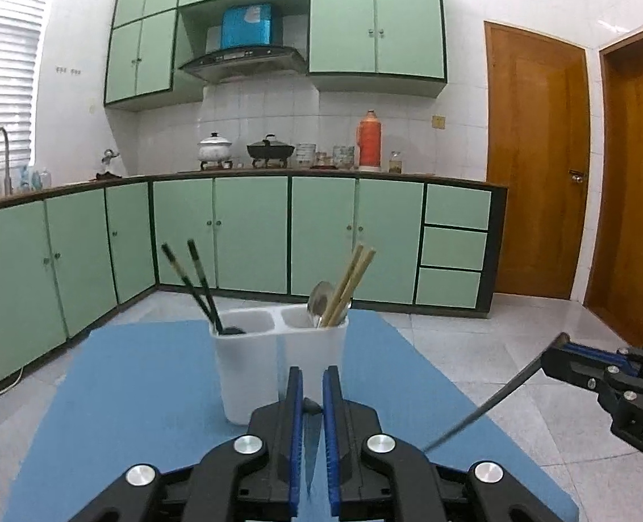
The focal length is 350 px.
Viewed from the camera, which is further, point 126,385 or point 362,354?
point 362,354

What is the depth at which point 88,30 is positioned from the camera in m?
1.653

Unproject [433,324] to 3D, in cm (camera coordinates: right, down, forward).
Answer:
(61.9, 34.3, 182.5)

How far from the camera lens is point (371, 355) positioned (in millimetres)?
538

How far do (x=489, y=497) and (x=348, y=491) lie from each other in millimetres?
30

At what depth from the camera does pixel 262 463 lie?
0.071 meters

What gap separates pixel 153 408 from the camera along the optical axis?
37.6 cm

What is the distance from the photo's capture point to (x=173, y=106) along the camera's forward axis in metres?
2.395

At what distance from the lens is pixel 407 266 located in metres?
1.883

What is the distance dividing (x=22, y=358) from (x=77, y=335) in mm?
423

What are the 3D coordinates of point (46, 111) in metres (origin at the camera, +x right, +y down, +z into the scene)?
(-1.700, -0.986, 1.520)

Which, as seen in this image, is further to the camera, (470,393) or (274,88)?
(274,88)

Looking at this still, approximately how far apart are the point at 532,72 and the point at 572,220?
1138 millimetres

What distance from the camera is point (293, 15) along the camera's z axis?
2.070 m

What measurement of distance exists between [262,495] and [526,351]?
184.4 cm

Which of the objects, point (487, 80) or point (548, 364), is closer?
point (548, 364)

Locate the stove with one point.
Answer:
[216, 166]

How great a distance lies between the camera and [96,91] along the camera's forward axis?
1919mm
